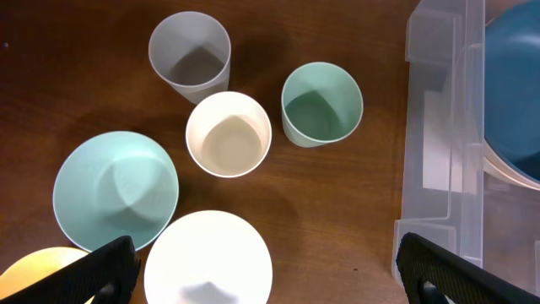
Are the gripper and the mint green cup located at x=321, y=94 aligned to within 30 millimeters?
no
how far ahead of the gripper tips is the mint green cup located at x=321, y=94 along its axis
236 millimeters
